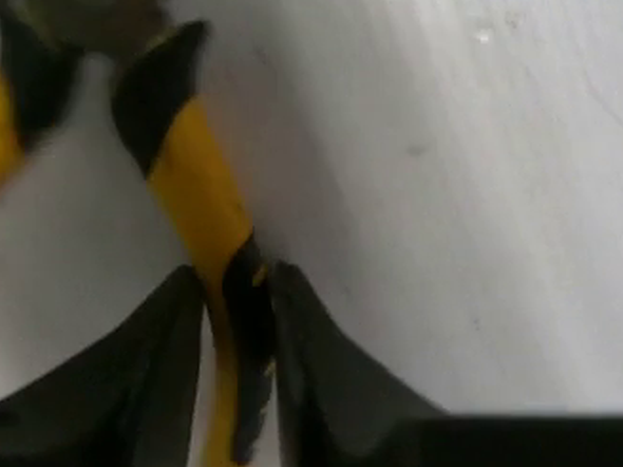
Depth of point column 301, row 209 from the viewer? Give it in inches. Answer in JSON.

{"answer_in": 5.6}

Depth of point column 8, row 278 from the viewer? Give it in inches. Answer in JSON.

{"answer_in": 5.7}

Depth of point column 200, row 437 from the viewer? Give it in inches. Answer in JSON.

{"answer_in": 6.5}

Depth of point column 0, row 177 from the viewer? Give it in inches. Answer in JSON.

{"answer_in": 5.0}

Depth of point column 59, row 261 from the viewer? Give it in inches. Answer in JSON.

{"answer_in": 5.7}

Depth of point column 200, row 249 from the viewer? Give it in inches. Answer in JSON.

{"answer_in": 5.2}

Find the distance between point column 200, row 249 and point column 8, row 278. Give it in inches. Answer in JSON.

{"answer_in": 1.7}

